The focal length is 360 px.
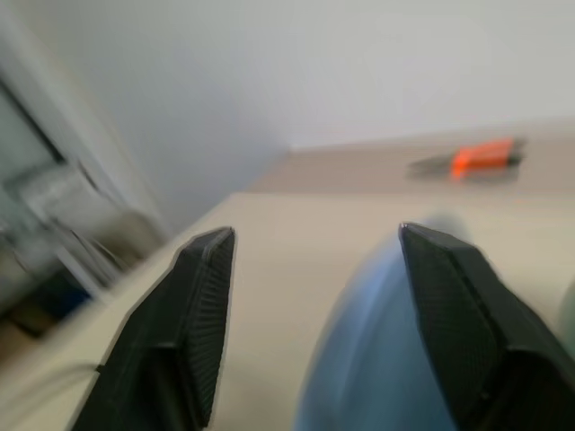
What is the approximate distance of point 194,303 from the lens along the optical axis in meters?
0.06

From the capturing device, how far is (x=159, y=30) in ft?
2.75

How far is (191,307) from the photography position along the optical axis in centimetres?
6.3

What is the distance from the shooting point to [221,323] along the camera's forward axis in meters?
0.08

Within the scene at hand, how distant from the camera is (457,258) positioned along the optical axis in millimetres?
72

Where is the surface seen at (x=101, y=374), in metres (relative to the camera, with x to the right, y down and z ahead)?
(-0.029, 0.026, 0.056)

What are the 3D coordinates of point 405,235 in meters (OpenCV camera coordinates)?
(0.035, 0.006, 0.101)

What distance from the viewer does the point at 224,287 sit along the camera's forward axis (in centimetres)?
8.4

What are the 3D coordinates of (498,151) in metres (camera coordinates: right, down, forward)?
(0.283, -0.084, 0.461)

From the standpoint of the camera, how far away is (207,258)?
75mm

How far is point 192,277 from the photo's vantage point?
0.07 meters

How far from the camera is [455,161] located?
486 mm
